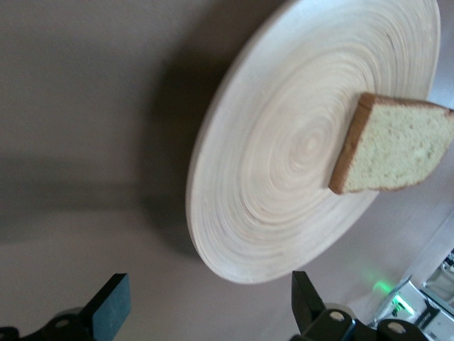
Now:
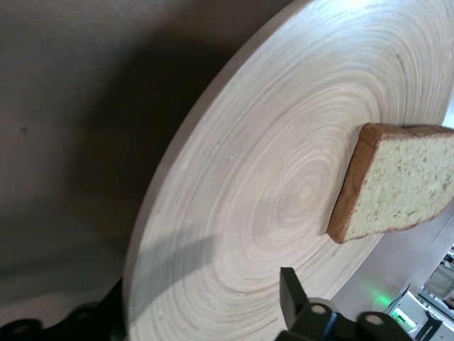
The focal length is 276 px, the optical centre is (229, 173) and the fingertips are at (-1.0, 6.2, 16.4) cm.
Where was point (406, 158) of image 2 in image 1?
[395, 123]
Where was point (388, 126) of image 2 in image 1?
[381, 96]
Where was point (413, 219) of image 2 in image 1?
[402, 182]
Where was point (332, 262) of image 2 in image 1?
[331, 215]
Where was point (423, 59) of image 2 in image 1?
[409, 40]
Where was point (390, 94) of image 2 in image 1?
[383, 68]
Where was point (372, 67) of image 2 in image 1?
[367, 42]
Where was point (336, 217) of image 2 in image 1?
[337, 171]
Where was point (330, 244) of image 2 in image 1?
[331, 199]
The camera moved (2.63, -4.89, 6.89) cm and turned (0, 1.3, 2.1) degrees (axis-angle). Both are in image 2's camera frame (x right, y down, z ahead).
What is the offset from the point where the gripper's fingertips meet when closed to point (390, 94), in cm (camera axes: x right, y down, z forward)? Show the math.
In image 1: (383, 68)
Lens distortion: small
With the camera's turn undone = (383, 68) rotated by (0, -1.3, -2.1) degrees = (371, 64)
Shift in y = 64 − 94 = -30 px
Pixels from centre = 64 − 173 = -109 px
Depth = (focal length × move down − pixels from centre × move ahead) ÷ shift = (276 × (-4.89) − (-109) × 6.89) ÷ (-30) = (-1349.64 − (-751.01)) ÷ (-30) = -598.63 ÷ (-30) = 20.0 cm
Right of the camera ≈ 11.8 cm
Down from the camera ≈ -5.8 cm
From the fingertips = (right, down, depth) − fingertips = (11.8, -5.8, 20.0) − (-1.0, 6.2, 16.4) = (12.8, -12.0, 3.6) cm
Between the fingers? no
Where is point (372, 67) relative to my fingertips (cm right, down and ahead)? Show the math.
In image 1: (367, 42)
Lens distortion: small
With the camera's turn undone = (367, 42) rotated by (0, -1.3, -2.1) degrees = (354, 39)
Shift in y = 39 − 67 = -28 px
Pixels from centre = 39 − 173 = -134 px
Depth = (focal length × move down − pixels from centre × move ahead) ÷ shift = (276 × (-4.89) − (-134) × 6.89) ÷ (-28) = (-1349.64 − (-923.26)) ÷ (-28) = -426.38 ÷ (-28) = 15.2 cm
Right of the camera = (x − centre x) × depth ÷ focal length = (372 − 229) × 15.2 ÷ 276 = 7.9 cm
Down from the camera = (y − centre y) × depth ÷ focal length = (67 − 173) × 15.2 ÷ 276 = -5.8 cm
From the fingertips = (right, down, depth) − fingertips = (7.9, -5.8, 15.2) − (-1.0, 6.2, 16.4) = (8.9, -12.0, -1.2) cm
Between the fingers? no
